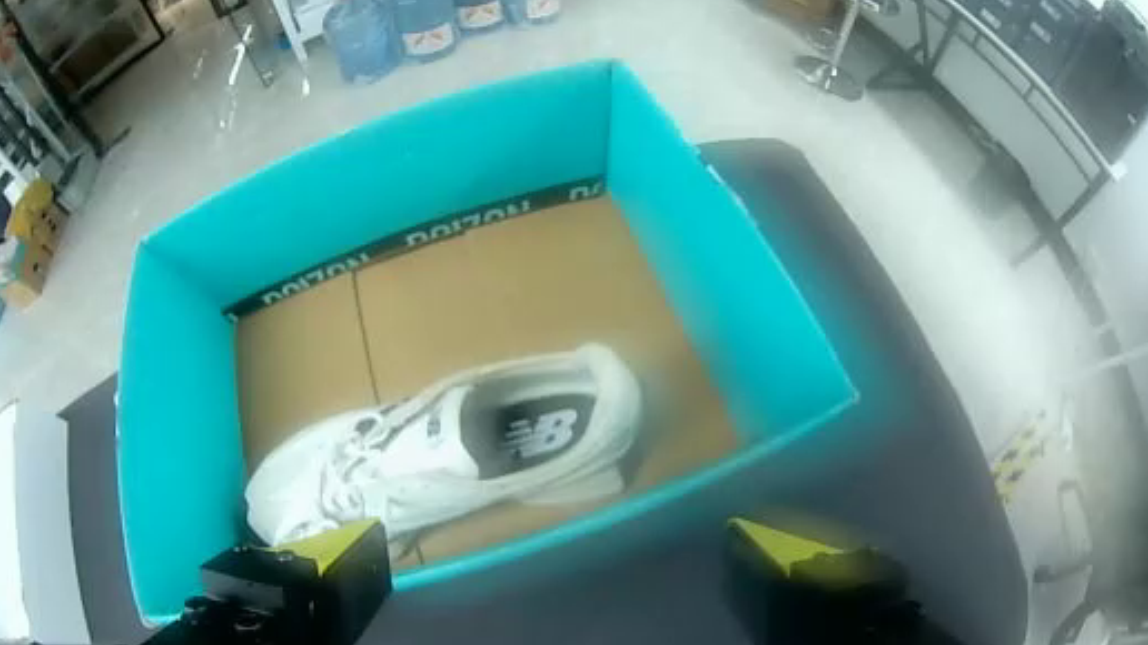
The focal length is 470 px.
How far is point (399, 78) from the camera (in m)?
1.725
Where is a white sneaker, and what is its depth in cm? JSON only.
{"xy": [535, 430], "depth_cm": 29.5}
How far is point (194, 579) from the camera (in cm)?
21.5
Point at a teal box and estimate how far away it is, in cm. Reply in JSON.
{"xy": [459, 152], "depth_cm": 33.1}
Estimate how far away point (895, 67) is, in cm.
173.9
